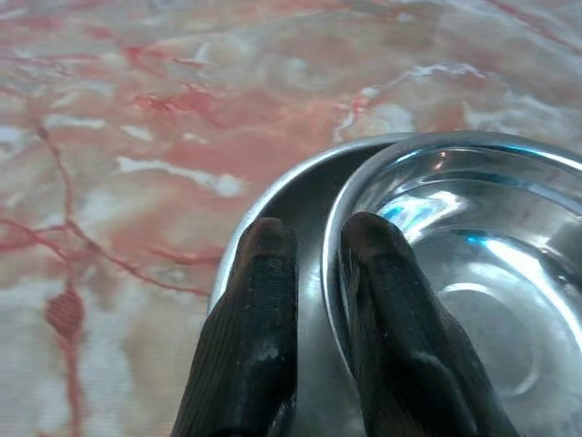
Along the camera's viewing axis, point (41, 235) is 0.175 meters out.
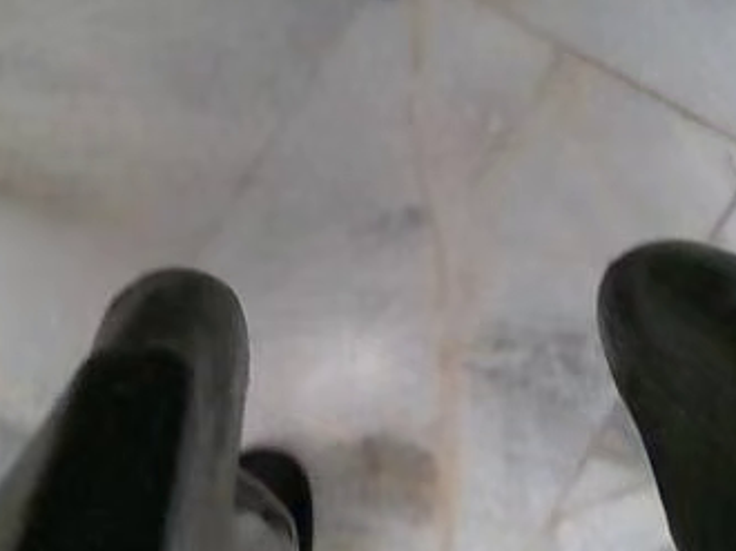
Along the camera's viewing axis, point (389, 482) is 0.643 meters out.
